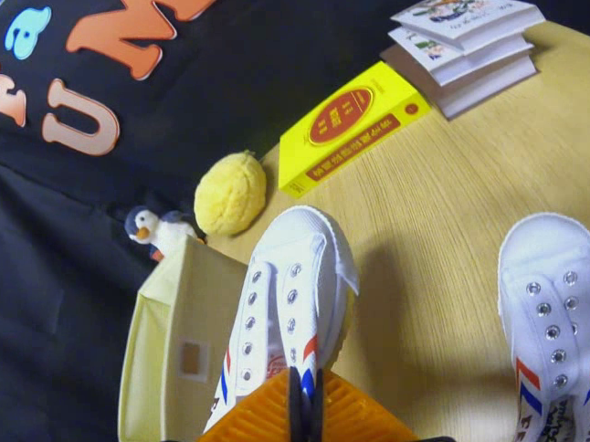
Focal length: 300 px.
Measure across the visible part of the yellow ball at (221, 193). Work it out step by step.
Actual size ~ 13.0 cm
Endpoints: (195, 193), (265, 193)
Size in the image = 265 - 195 = 70 px
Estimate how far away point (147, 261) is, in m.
1.138
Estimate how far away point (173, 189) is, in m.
0.971
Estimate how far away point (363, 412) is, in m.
0.097
